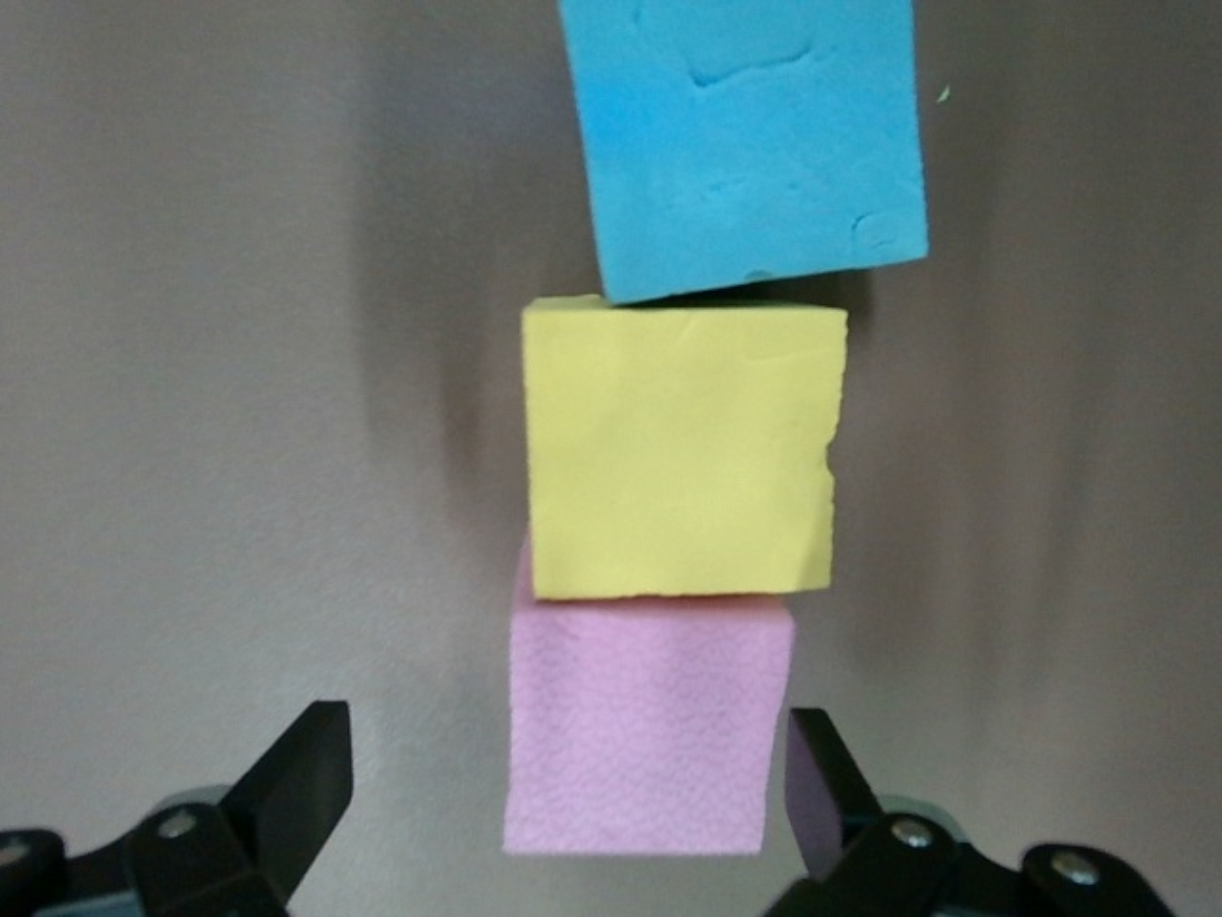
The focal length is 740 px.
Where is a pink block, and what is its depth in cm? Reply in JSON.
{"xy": [648, 726], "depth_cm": 16.1}
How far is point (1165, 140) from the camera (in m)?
0.200
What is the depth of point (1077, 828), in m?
0.258
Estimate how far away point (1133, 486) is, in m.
0.225
